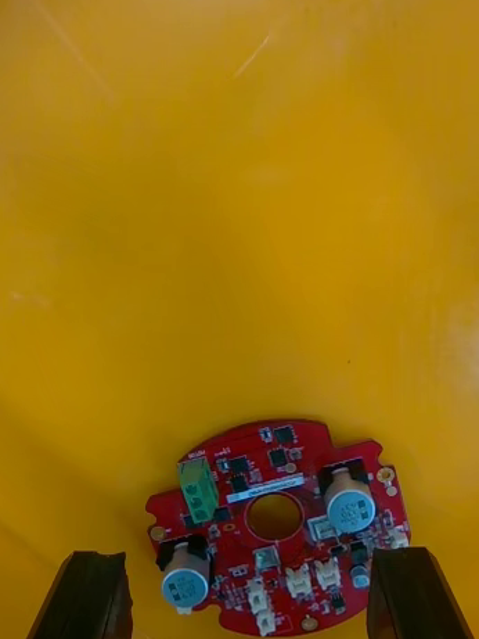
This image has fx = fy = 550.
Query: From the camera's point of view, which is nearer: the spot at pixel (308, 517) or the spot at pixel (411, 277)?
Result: The spot at pixel (411, 277), it seems.
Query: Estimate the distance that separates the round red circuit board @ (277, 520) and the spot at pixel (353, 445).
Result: Estimated: 0.040 metres.
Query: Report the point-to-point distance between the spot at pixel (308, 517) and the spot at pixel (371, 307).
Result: Somewhere around 0.080 metres.
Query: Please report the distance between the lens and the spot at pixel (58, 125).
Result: The depth is 0.145 metres.
